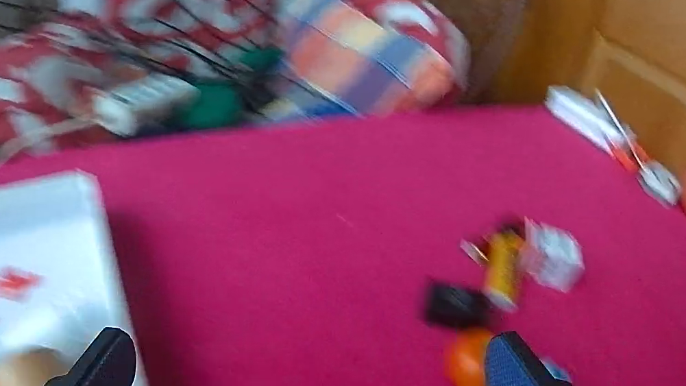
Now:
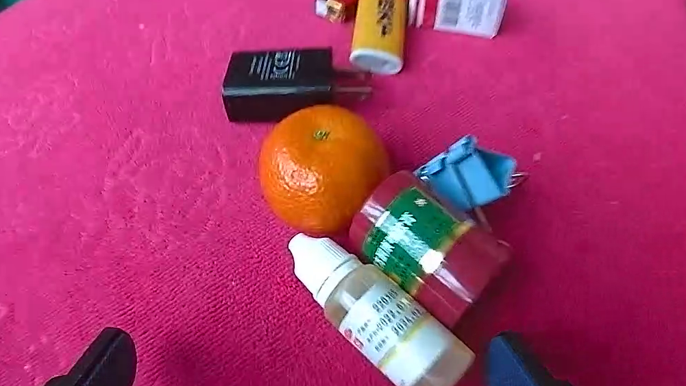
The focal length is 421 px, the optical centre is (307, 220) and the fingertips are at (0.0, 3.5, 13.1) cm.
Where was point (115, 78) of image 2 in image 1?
[328, 256]
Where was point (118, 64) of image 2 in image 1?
[327, 243]
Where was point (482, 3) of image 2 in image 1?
[565, 272]
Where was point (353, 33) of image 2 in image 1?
[488, 276]
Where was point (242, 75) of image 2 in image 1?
[440, 298]
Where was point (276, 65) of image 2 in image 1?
[457, 297]
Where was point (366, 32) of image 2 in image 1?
[498, 279]
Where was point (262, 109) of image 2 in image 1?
[447, 320]
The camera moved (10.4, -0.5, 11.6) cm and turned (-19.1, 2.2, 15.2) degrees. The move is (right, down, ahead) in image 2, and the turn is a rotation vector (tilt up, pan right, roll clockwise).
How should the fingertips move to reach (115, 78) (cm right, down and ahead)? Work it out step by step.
In image 1: (328, 256)
Lens distortion: too large to triangulate
Depth by eye ≈ 19.0 cm
Right of the camera ≈ -9.8 cm
Down from the camera ≈ -7.3 cm
Offset = (right, down, depth) − fingertips = (-9.8, -7.3, 19.0) − (0.0, 3.5, 13.1) = (-9.8, -10.8, 5.9) cm
Is that point where the fingertips would close? no
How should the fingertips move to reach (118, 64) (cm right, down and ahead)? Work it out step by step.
In image 1: (327, 243)
Lens distortion: too large to triangulate
Depth by eye ≈ 19.7 cm
Right of the camera ≈ -10.1 cm
Down from the camera ≈ -8.3 cm
Offset = (right, down, depth) − fingertips = (-10.1, -8.3, 19.7) − (0.0, 3.5, 13.1) = (-10.1, -11.8, 6.6) cm
Is that point where the fingertips would close? no
